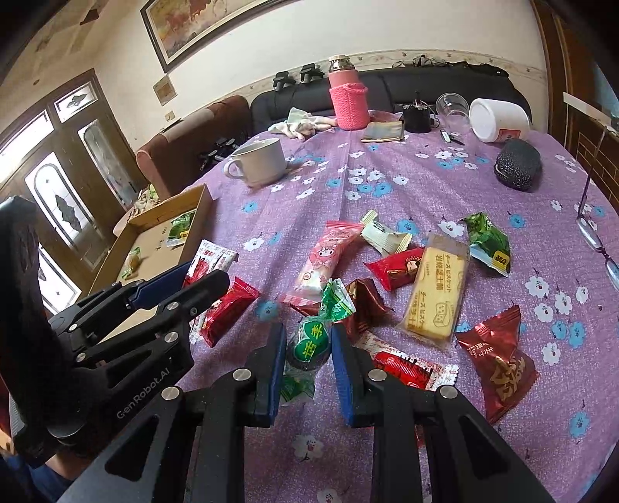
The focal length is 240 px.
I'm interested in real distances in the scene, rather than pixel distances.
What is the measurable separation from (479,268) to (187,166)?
154.9cm

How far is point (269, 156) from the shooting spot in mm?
339

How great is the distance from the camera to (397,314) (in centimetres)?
16.5

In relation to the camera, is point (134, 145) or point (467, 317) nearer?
point (467, 317)

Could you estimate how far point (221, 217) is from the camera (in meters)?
0.35

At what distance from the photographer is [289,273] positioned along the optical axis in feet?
0.74

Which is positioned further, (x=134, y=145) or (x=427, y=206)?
(x=134, y=145)

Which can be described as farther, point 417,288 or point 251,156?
point 251,156

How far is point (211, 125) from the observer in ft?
4.32

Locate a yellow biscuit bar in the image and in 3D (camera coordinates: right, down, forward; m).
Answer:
[437,286], at (0.094, 0.014, 0.151)

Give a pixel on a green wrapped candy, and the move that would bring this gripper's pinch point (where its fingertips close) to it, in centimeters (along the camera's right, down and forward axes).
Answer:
(312,341), offset (0.2, -0.1, -2.0)

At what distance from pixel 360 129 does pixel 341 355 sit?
0.52 meters

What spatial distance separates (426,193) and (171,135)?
4.770ft

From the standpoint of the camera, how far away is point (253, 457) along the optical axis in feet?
0.39

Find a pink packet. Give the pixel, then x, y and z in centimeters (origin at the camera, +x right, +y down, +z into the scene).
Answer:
(325,259), at (1.6, -0.6, 19.8)

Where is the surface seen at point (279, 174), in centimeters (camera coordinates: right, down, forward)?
(-4.2, -15.1, 36.5)

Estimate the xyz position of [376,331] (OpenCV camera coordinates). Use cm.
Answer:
(5.1, 4.6, 16.1)

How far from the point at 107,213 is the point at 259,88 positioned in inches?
96.32

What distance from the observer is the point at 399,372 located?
0.12m

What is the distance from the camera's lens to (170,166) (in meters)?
1.16
